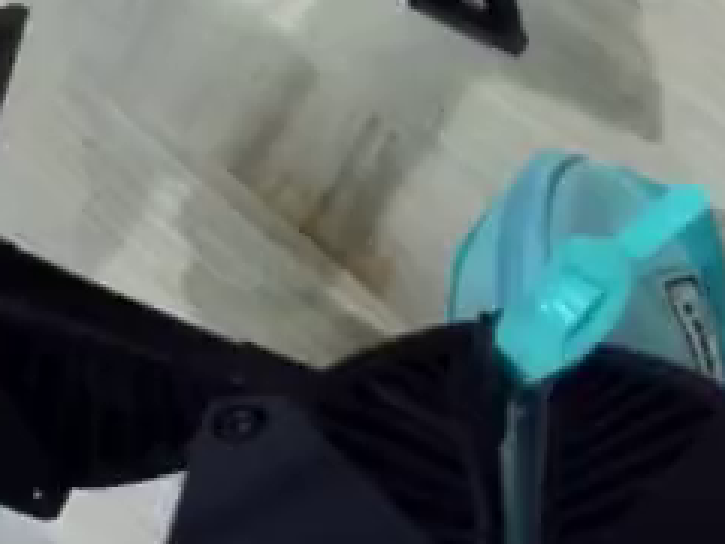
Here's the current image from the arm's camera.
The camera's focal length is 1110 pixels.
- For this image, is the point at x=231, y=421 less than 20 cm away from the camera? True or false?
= true
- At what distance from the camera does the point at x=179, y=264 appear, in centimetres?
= 38.6
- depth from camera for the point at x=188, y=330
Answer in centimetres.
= 25.6
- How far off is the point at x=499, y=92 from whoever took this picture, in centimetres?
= 34.8
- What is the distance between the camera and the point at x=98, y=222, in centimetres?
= 40.1
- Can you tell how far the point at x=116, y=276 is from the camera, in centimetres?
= 39.6
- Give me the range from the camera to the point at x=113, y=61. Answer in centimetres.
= 40.6
